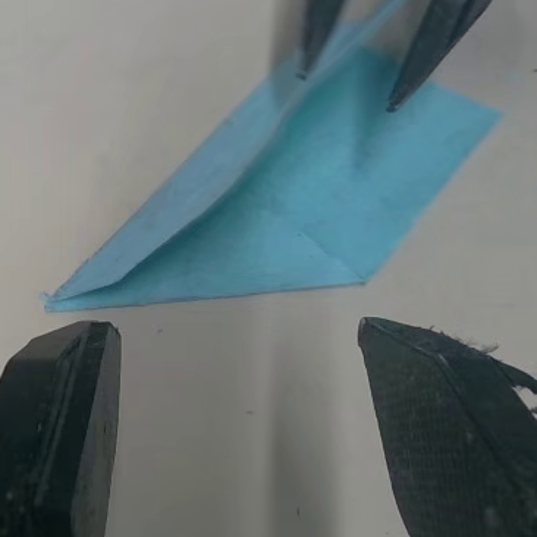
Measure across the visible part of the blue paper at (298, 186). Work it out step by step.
True size ≈ 7.0 cm
Edges: (229, 118), (378, 266)
Size in pixels = √((378 − 229)² + (266 − 118)²) = 210 px
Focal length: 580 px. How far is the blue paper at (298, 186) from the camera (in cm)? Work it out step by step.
Distance = focal length × true size ÷ size in pixels = 580 × 7.0 ÷ 210 = 19.3 cm
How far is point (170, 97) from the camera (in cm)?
20.4
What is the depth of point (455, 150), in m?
0.183
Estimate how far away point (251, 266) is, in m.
0.173
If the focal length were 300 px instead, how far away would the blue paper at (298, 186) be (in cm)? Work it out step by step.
Distance = focal length × true size ÷ size in pixels = 300 × 7.0 ÷ 210 = 10.0 cm
